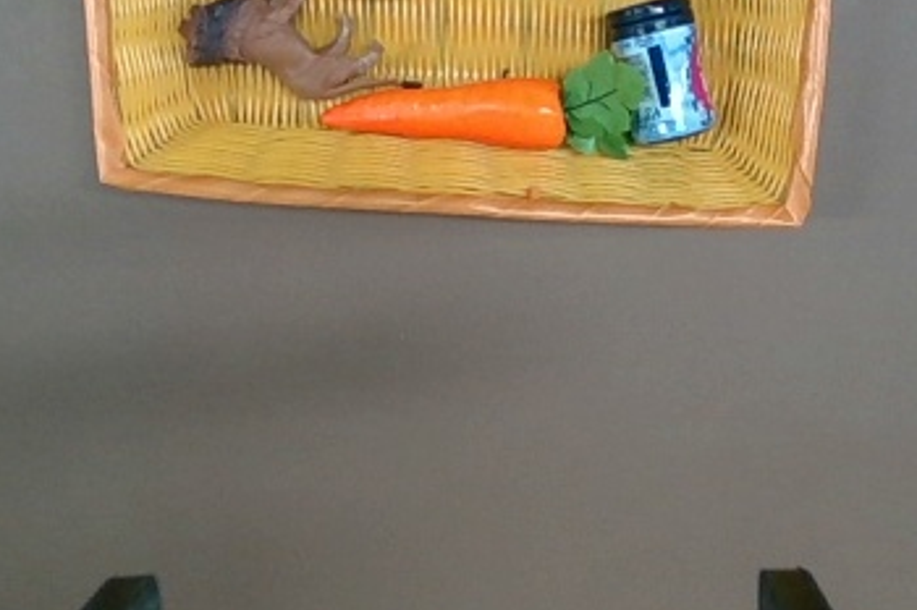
Where, left or right, would the small jar near (656,32) be in a top-bottom flipped copy of the picture?

right

In an unmirrored copy of the camera image, which side of the small jar near (656,32) would the carrot near (499,111) appear on: right or left?

left

